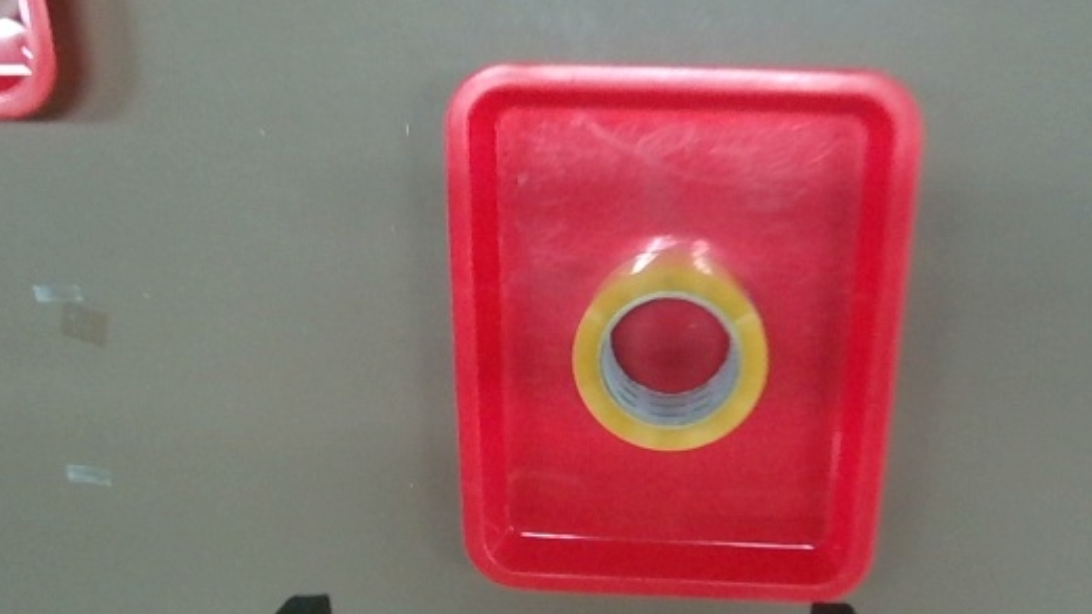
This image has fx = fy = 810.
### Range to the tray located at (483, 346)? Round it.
The z-distance from the camera to the tray located at (483, 346) is 50cm.

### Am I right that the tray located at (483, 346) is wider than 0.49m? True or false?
False

